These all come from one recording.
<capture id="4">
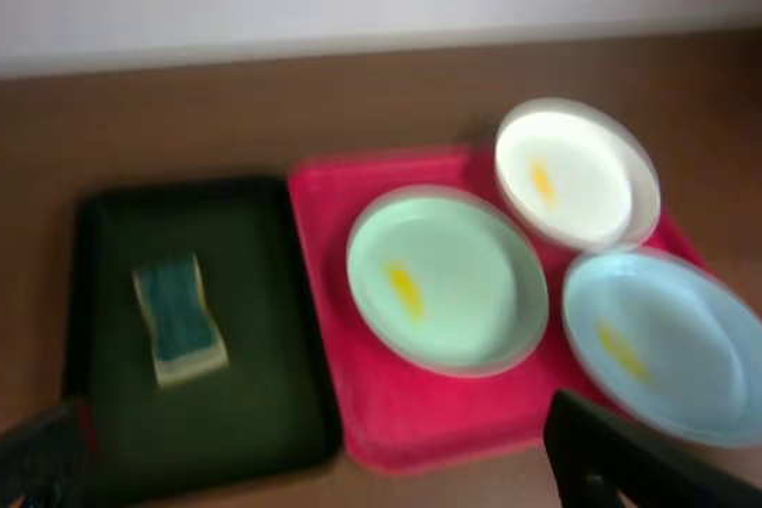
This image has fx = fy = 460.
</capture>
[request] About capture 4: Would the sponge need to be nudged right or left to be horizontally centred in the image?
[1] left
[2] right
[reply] [2]
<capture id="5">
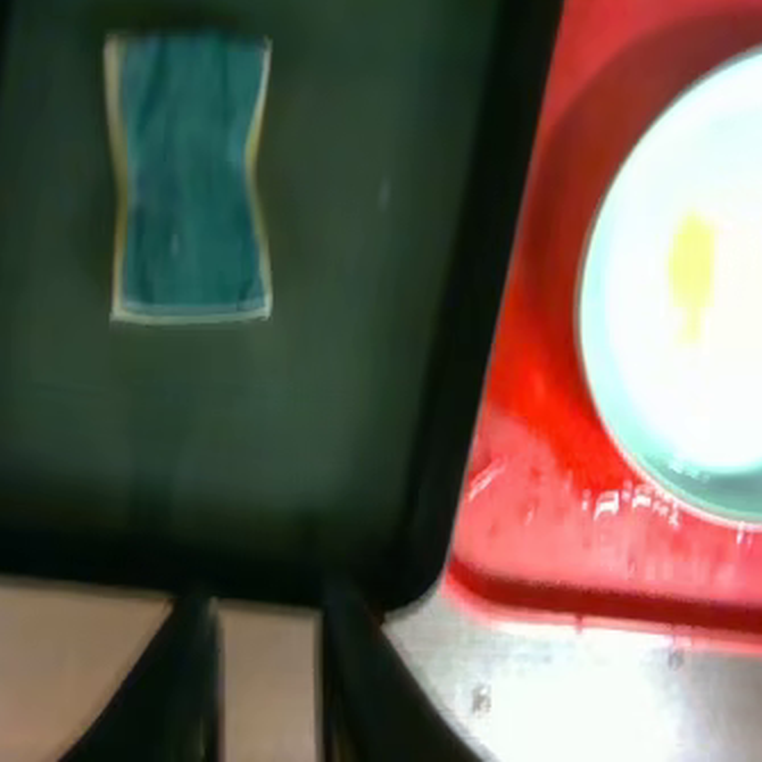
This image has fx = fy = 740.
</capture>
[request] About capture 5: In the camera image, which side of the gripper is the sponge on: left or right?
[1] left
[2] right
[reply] [1]
